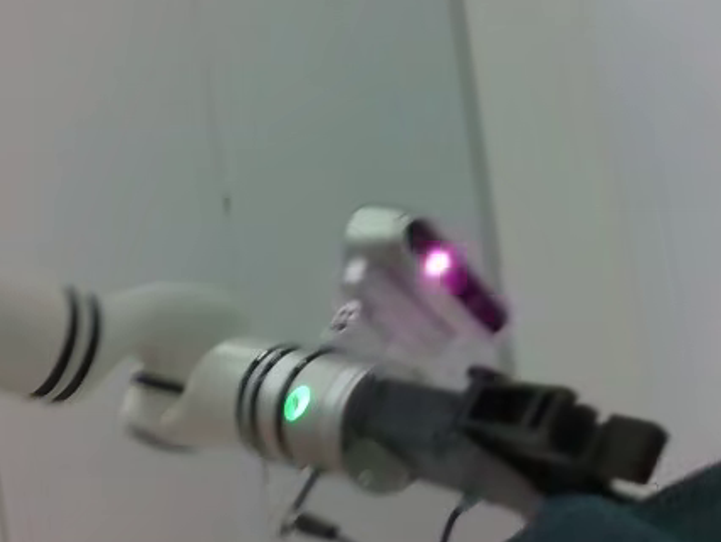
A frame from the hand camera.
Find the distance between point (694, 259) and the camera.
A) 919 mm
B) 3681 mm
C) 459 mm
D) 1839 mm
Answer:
A)
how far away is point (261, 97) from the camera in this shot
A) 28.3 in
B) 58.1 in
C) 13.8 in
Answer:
B)
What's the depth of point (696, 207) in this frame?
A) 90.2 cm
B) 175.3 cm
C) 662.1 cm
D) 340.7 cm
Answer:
A)
